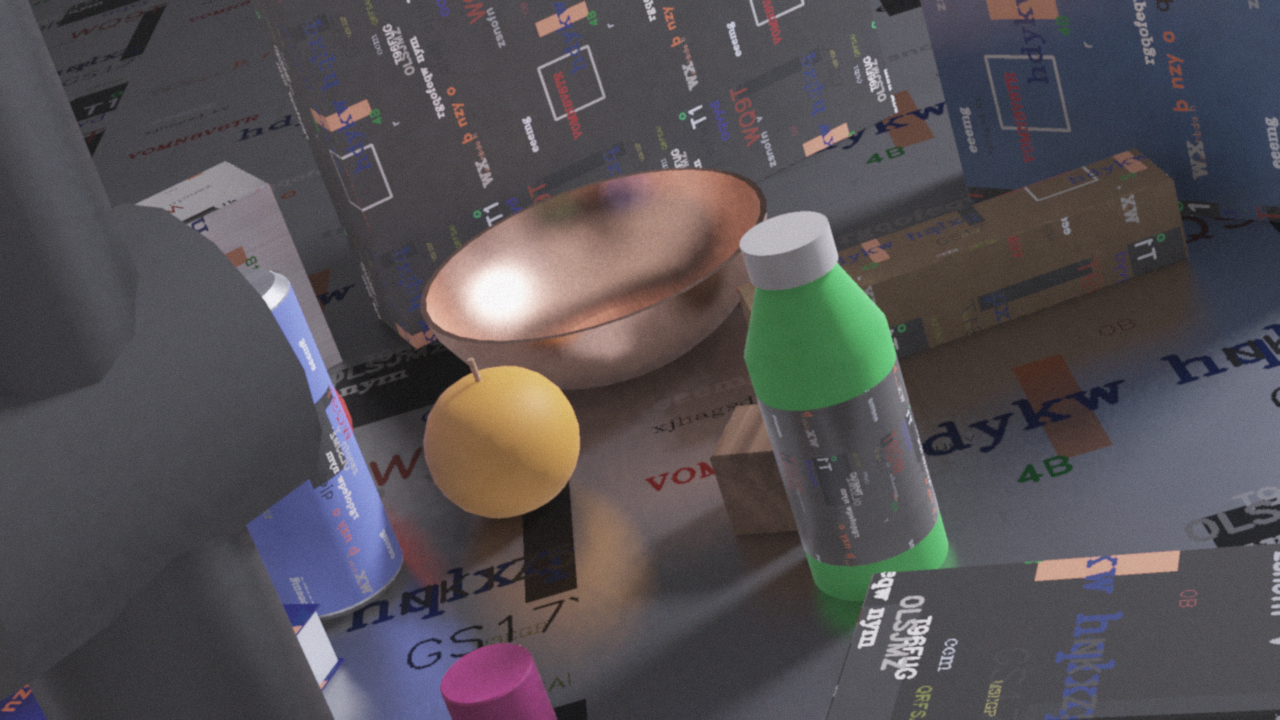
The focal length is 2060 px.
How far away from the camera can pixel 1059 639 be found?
54.5 centimetres

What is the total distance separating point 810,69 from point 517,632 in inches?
16.27

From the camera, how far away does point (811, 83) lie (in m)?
1.067

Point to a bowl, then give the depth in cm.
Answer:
(599, 277), 99.4 cm

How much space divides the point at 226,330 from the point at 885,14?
30.42 inches

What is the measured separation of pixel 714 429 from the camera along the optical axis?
0.854 m

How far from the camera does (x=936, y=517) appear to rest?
717 millimetres

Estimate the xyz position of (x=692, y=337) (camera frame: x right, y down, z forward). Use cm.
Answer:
(2.3, -1.0, 88.5)

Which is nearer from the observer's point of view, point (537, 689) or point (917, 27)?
point (537, 689)

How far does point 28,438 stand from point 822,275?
27.2 centimetres

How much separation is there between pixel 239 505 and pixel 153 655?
4.5 cm

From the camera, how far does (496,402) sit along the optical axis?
811 millimetres

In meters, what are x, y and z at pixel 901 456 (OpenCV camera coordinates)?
(0.088, 0.033, 0.696)

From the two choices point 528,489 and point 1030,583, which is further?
point 528,489

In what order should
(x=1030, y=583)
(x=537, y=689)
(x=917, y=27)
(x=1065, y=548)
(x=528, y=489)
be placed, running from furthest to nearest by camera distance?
(x=917, y=27), (x=528, y=489), (x=1065, y=548), (x=537, y=689), (x=1030, y=583)

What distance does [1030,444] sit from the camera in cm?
77.2

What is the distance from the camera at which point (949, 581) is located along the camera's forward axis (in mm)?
583

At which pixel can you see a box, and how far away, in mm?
[1017,252], 847 mm

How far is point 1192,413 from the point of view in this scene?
757 mm
